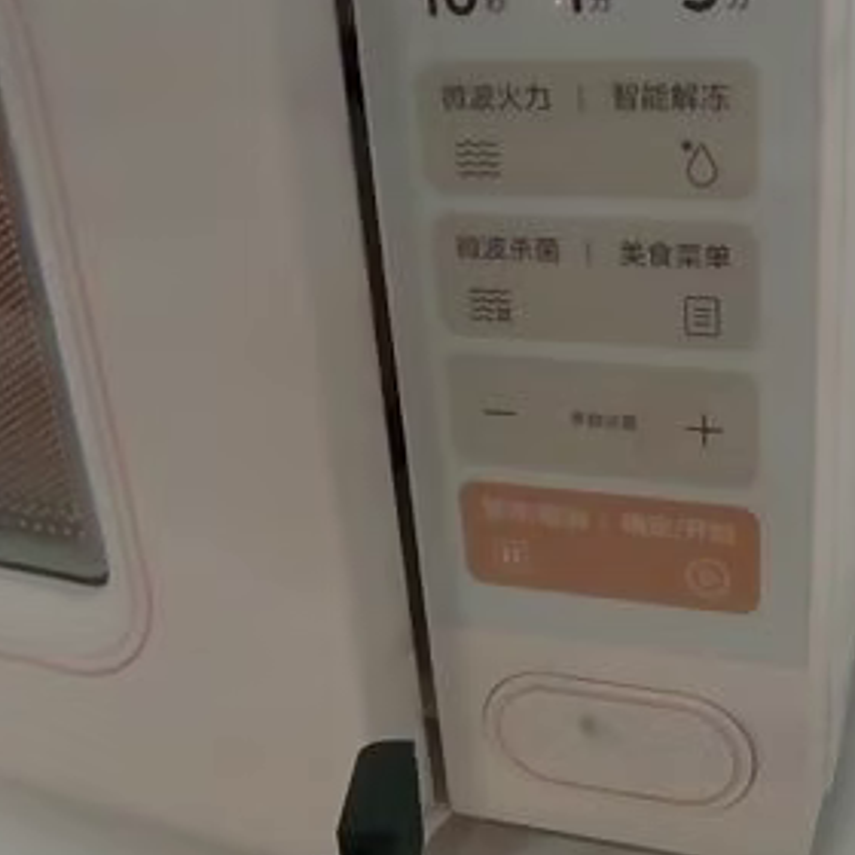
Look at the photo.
End to end, the wide cream pill-shaped button spans about 5.7 cm.
From the lens, the wide cream pill-shaped button is about 24.8 cm away.
